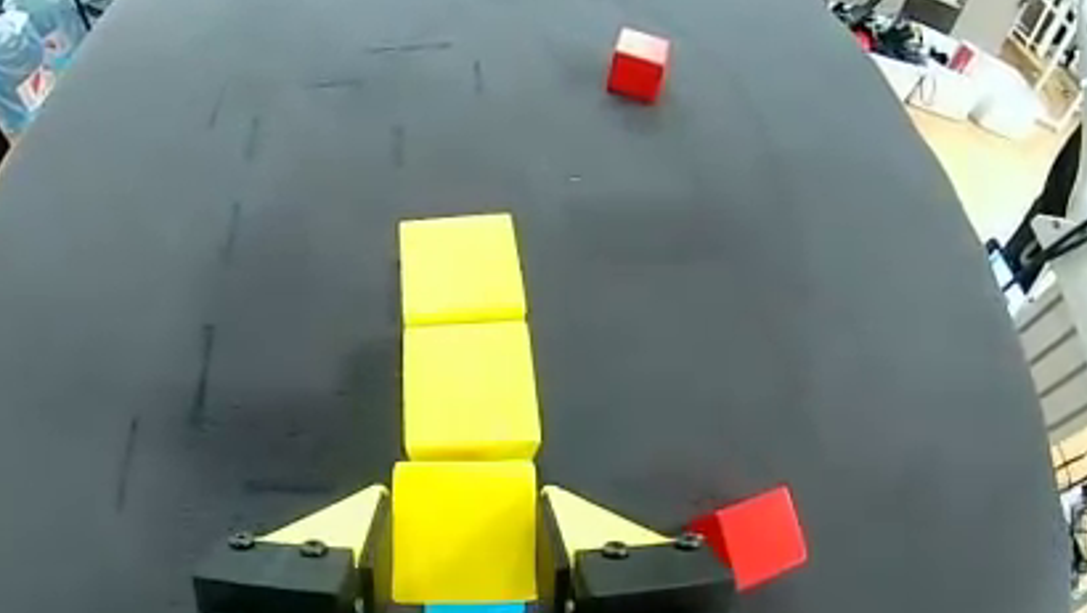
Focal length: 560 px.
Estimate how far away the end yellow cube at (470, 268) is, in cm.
14.4
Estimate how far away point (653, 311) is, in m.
0.236
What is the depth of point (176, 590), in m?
0.173
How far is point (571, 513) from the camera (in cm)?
9.5
